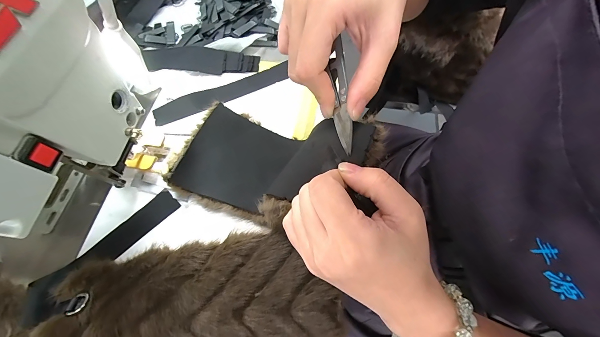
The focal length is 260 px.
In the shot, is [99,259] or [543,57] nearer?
[543,57]

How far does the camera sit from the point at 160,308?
22.8 centimetres

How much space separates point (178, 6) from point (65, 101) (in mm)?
356

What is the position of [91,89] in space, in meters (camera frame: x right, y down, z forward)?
(-0.157, -0.060, 0.192)

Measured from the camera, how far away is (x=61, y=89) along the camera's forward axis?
167 millimetres

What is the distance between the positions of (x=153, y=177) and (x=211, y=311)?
17.1 centimetres

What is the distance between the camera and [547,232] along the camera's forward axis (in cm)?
17.2

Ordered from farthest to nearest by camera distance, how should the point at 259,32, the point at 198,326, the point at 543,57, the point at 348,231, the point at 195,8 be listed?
the point at 195,8
the point at 259,32
the point at 198,326
the point at 543,57
the point at 348,231

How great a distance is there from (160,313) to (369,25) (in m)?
0.28

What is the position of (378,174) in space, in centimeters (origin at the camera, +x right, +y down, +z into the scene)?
(4.6, 0.4, 15.0)

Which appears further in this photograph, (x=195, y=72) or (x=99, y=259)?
(x=195, y=72)

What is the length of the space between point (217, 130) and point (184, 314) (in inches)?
7.72

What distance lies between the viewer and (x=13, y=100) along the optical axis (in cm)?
14.2

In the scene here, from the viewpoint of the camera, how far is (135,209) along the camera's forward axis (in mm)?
295

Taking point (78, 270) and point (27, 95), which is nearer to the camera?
point (27, 95)

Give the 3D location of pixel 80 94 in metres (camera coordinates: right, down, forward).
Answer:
(-0.157, -0.053, 0.183)

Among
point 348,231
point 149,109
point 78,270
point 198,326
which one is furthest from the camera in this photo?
point 149,109

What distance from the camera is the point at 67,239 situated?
11.36 inches

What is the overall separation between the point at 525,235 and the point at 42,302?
16.38 inches

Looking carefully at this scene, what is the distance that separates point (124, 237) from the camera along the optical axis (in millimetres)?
279

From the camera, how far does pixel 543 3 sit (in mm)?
194

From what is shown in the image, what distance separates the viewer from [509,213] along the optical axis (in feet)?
0.65

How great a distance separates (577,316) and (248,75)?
40.1cm
